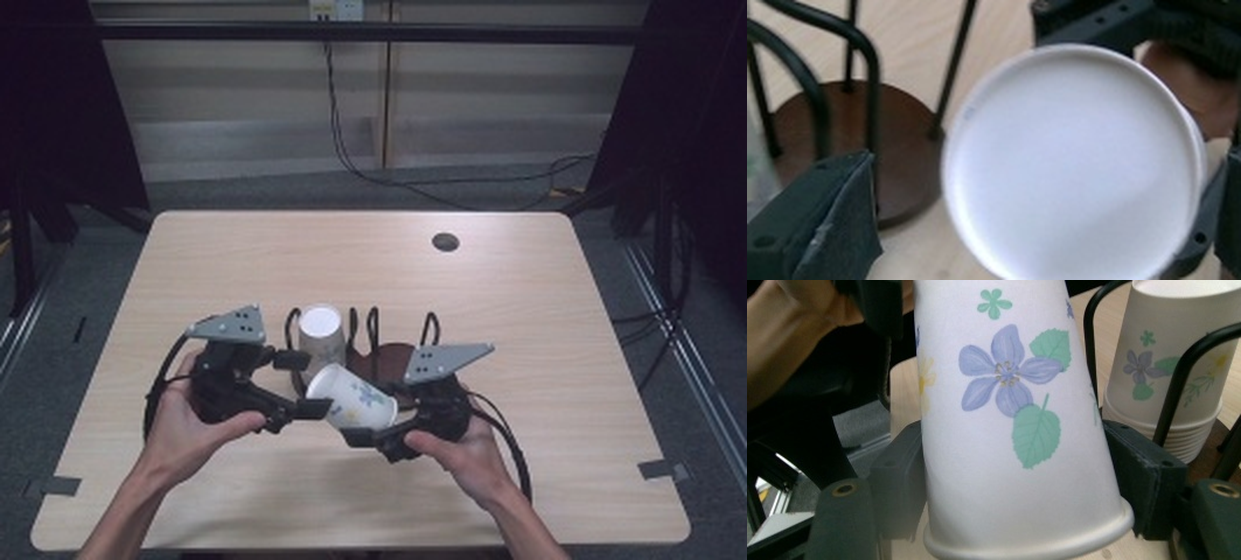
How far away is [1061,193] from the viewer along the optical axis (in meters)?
0.102

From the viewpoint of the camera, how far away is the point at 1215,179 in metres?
0.141

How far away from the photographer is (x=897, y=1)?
0.404m

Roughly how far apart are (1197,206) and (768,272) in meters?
0.074

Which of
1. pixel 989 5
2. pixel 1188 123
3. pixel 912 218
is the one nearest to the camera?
pixel 1188 123

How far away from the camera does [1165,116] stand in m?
0.095

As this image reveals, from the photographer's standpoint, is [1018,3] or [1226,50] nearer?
[1226,50]

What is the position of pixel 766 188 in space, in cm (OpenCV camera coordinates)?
(-7.3, 1.6, 15.8)

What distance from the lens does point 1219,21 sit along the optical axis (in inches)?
6.84

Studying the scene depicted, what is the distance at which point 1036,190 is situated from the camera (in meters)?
0.103

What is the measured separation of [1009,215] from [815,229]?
0.142 feet

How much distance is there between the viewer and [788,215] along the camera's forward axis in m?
0.073

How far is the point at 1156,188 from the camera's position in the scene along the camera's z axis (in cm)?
9.5

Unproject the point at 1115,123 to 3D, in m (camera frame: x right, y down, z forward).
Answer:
(0.025, -0.003, 0.099)

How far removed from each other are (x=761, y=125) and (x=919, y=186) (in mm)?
88

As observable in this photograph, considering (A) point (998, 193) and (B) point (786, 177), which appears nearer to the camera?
(A) point (998, 193)

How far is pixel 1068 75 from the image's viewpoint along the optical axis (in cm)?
10.2

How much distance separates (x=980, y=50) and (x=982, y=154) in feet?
0.947

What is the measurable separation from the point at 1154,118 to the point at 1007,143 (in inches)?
1.21

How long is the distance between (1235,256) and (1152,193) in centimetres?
1.9

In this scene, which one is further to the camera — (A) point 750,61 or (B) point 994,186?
(A) point 750,61

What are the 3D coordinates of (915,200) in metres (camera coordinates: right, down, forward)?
(-0.043, 0.033, 0.271)

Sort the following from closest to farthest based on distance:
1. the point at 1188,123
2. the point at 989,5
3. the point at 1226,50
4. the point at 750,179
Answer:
the point at 1188,123 → the point at 750,179 → the point at 1226,50 → the point at 989,5
